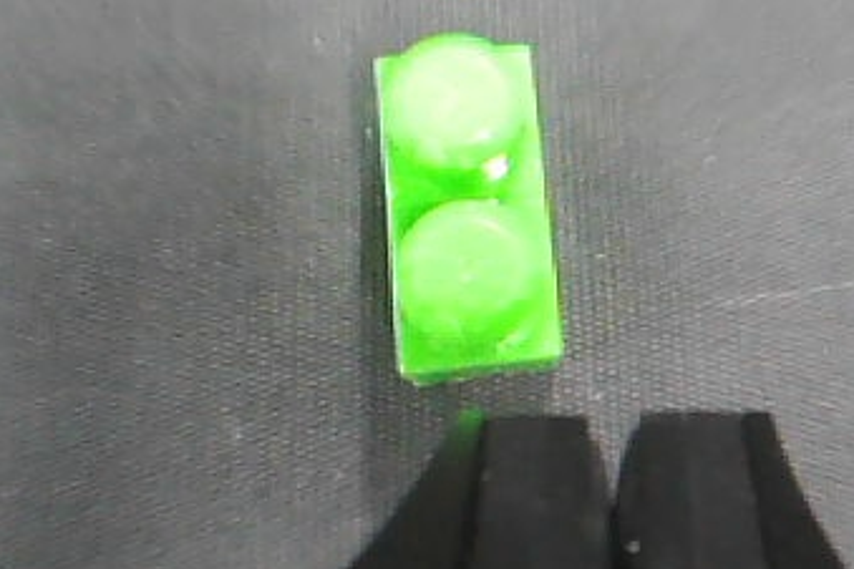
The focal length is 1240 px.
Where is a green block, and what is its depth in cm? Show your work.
Pixel: (459, 124)
Edges: (450, 36), (482, 375)
Apparent span = sqrt((482 - 450)^2 + (375 - 36)^2) = 341 px
Physical span: about 6.4 cm
Depth = focal length * physical span / apparent span = 1240 * 6.4 / 341 = 23.3 cm
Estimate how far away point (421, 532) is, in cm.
9.2
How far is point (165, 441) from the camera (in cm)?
26.0
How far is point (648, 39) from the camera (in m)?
0.29
